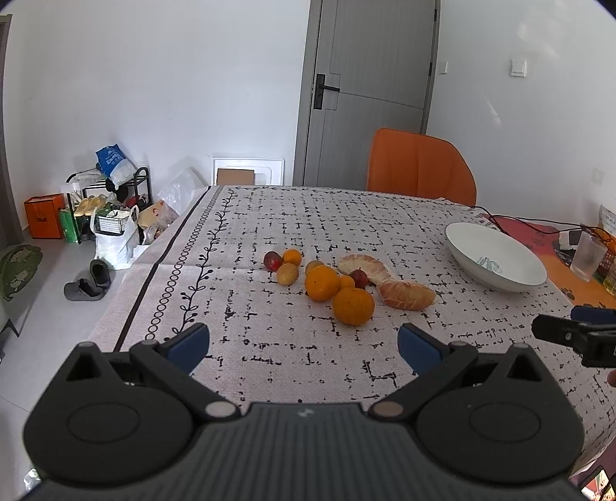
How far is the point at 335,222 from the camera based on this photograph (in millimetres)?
508

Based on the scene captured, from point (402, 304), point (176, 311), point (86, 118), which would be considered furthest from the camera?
point (86, 118)

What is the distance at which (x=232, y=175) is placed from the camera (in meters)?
1.769

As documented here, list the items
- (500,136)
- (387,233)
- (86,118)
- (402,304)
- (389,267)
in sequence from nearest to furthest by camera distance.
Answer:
(402,304) → (389,267) → (387,233) → (500,136) → (86,118)

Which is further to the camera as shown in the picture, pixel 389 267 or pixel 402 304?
pixel 389 267

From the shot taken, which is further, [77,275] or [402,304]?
[77,275]

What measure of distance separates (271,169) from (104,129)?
1269 millimetres

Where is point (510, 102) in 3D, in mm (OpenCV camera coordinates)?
(957, -725, 938)

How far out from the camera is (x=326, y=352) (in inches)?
10.21

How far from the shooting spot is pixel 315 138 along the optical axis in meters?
1.744

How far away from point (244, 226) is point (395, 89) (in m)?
1.712

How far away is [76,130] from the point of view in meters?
1.425

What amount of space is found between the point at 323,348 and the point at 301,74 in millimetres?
1754

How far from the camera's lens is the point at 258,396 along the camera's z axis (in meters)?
0.209

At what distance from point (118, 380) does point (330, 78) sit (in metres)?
1.893

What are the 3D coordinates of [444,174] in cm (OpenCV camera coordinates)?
(52.5, -31.4, 96.7)

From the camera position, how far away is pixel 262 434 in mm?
51

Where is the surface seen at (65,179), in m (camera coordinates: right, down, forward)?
(-1.887, -0.616, 1.588)

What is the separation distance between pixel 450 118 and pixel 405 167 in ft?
3.023

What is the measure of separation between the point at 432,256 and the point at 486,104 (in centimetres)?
126.4

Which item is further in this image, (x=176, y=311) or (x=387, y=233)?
(x=387, y=233)

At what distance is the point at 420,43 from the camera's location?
56.19 inches

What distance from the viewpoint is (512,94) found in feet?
2.981
